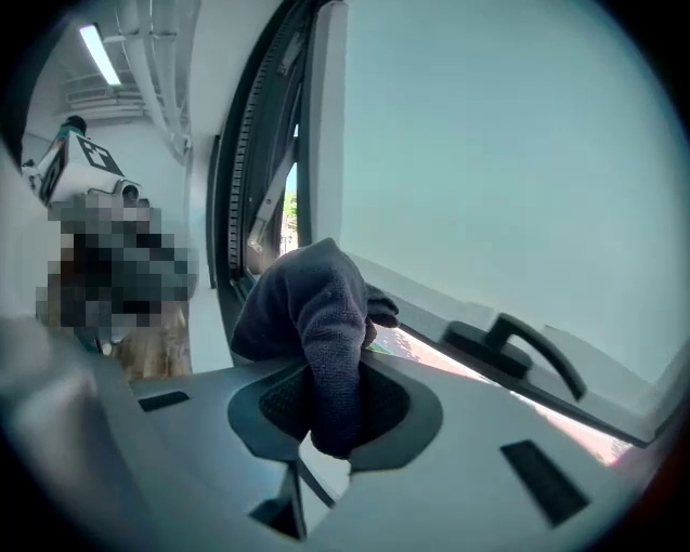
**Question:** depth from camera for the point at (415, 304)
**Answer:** It's roughly 25.0cm from the lens.

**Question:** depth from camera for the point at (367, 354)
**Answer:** It's roughly 9.0cm from the lens.

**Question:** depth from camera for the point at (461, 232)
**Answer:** It's roughly 17.8cm from the lens.

